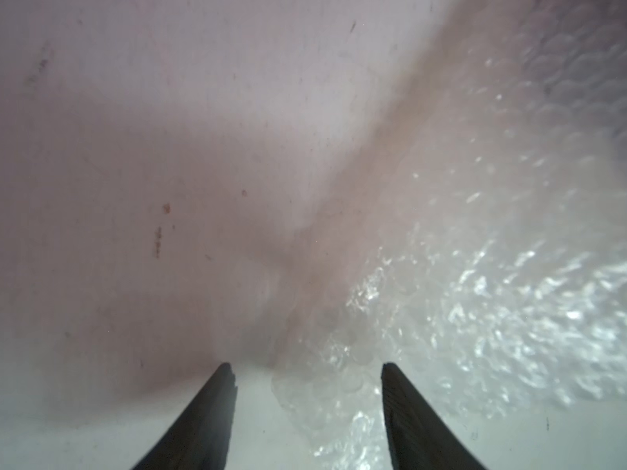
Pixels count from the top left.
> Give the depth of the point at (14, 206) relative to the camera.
7.1 cm
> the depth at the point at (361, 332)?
11.6 cm
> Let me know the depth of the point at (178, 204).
8.4 cm
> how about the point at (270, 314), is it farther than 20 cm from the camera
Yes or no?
no
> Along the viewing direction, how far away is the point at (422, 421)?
6.9 cm
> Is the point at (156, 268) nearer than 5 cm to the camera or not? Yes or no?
no
